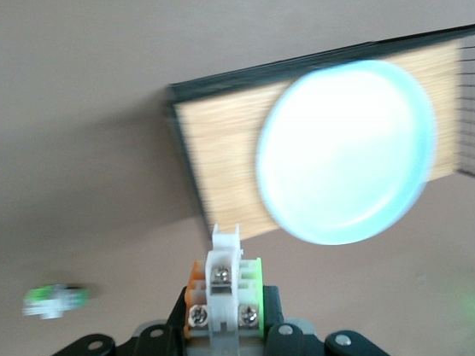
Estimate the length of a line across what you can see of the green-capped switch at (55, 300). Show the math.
Actual size ≈ 4.4 cm
Endpoints: (55, 284), (55, 318)
Apparent size = 318 − 284 = 34 px
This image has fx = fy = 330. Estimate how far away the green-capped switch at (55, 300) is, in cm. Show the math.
Distance = focal length × actual size ÷ apparent size = 330 × 4.4 ÷ 34 = 42.7 cm
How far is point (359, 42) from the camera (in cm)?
47.0
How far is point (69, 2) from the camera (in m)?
0.372
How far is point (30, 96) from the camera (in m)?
0.390
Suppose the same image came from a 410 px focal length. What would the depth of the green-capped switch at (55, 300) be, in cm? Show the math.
Distance = focal length × actual size ÷ apparent size = 410 × 4.4 ÷ 34 = 53.1 cm
